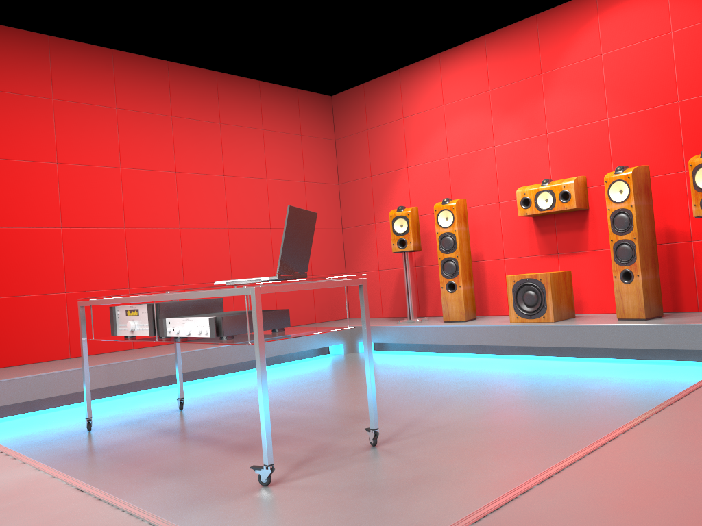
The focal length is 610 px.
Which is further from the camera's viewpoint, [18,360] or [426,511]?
[18,360]

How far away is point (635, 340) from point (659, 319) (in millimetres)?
330

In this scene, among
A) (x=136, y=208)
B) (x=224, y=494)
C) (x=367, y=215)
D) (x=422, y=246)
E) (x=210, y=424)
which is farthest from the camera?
(x=367, y=215)

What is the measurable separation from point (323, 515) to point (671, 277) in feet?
11.8

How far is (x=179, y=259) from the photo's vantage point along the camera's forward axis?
5334 millimetres

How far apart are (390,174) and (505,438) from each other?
4.17 m

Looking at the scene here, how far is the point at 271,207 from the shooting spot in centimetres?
609

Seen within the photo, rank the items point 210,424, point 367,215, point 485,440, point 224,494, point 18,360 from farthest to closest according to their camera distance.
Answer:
point 367,215 → point 18,360 → point 210,424 → point 485,440 → point 224,494

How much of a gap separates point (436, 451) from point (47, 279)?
3.49m

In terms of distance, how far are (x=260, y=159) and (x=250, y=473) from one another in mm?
4271

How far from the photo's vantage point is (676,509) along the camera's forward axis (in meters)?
1.00

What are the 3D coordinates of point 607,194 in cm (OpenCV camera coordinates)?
(176, -47, 418)

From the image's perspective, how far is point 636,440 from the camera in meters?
1.40

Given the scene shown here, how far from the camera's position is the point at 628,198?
4.06 meters

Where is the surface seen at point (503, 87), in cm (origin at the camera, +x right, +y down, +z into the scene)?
(133, -153, 529)

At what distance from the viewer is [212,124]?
5689 mm

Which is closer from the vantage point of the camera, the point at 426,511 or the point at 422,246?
the point at 426,511

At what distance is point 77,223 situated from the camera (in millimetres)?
4743

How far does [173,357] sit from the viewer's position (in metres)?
4.36

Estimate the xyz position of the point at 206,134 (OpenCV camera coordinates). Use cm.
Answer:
(-134, -119, 563)

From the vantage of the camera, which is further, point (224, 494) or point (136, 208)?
point (136, 208)

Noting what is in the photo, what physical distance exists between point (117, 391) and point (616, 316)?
3.64 meters

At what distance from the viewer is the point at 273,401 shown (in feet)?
11.7
